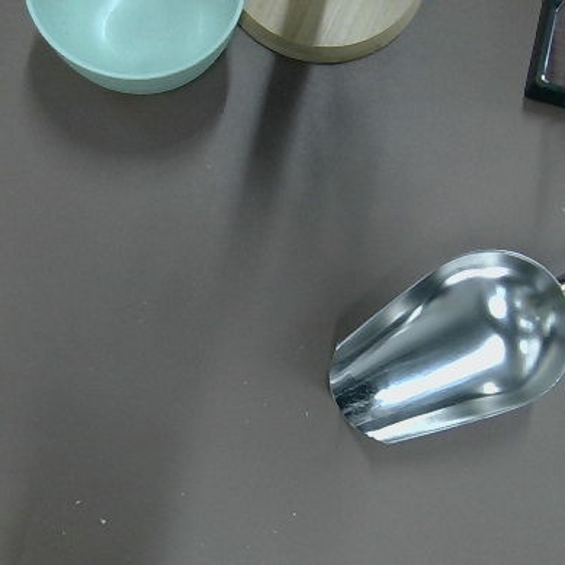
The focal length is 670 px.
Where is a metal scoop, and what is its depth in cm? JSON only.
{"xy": [472, 342], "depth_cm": 41.4}
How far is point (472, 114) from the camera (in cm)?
46.4
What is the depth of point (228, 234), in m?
0.444
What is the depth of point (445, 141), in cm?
46.0
